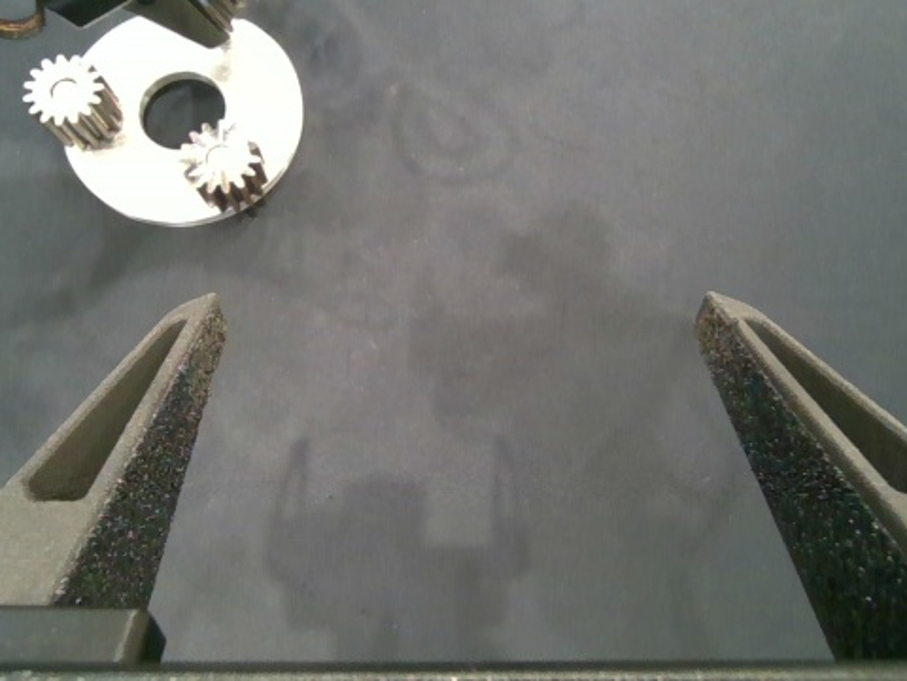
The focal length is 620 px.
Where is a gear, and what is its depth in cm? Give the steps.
Position in the image: (68, 97)
Edges: (49, 127), (100, 76)
Size in the image = √((100 − 49)² + (127 − 76)²) = 72 px
Real size ≈ 4.0 cm
Depth = focal length × real size ÷ size in the image = 620 × 4.0 ÷ 72 = 34.4 cm
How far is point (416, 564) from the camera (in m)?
0.315
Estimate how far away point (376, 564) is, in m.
0.314
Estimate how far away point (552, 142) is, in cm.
36.6
